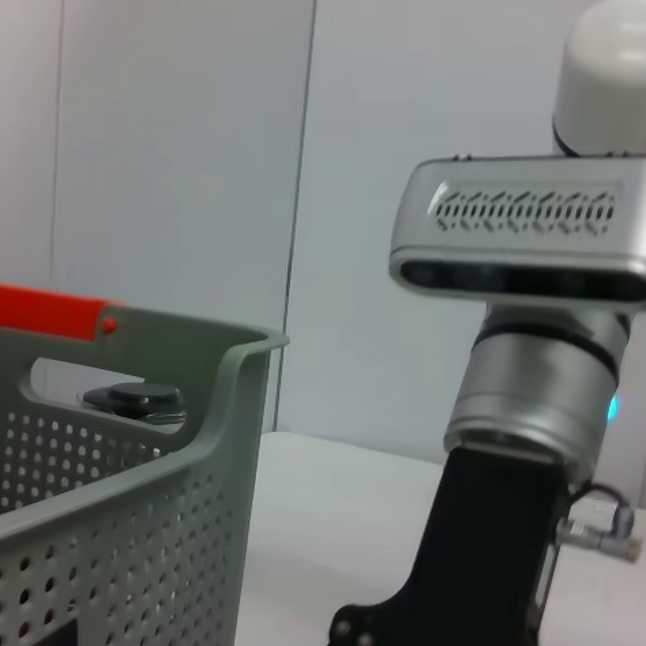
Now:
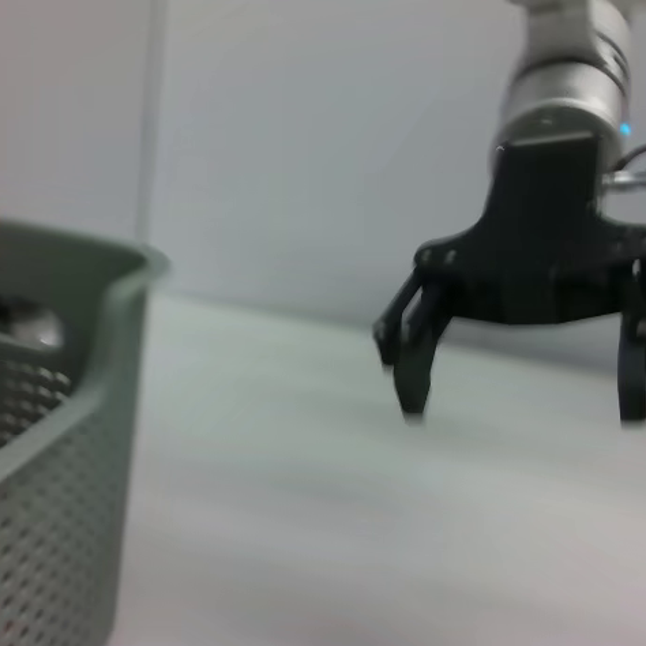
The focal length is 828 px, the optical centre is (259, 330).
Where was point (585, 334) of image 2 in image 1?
out of view
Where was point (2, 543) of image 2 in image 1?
[109, 572]
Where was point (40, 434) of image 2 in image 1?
[152, 466]
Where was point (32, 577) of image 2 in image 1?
[137, 622]
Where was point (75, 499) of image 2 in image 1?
[185, 555]
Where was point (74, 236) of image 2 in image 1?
[205, 323]
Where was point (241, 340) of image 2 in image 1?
[376, 476]
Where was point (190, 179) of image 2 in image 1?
[330, 321]
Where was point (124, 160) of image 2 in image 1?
[268, 301]
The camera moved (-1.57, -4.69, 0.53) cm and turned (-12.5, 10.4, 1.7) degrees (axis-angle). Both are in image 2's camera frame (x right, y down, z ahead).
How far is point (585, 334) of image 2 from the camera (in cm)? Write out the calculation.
Same point in image 1: out of view, so can't triangulate
Depth by eye ≈ 83.9 cm
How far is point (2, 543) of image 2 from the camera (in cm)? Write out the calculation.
Same point in image 1: (109, 572)
Lens distortion: small
With the camera's turn undone = (109, 572) rotated by (12.5, -10.4, -1.7) degrees = (-40, 398)
Shift in y = 398 - 543 = -145 px
Pixels from centre = 398 - 330 = 68 px
Depth = (focal length · move down - pixels from centre · move ahead) / shift = (828 · (-4.69) - 68 · 0.53) / (-145) = (-3883.32 - 36.04) / (-145) = -3919.36 / (-145) = 27.0 cm
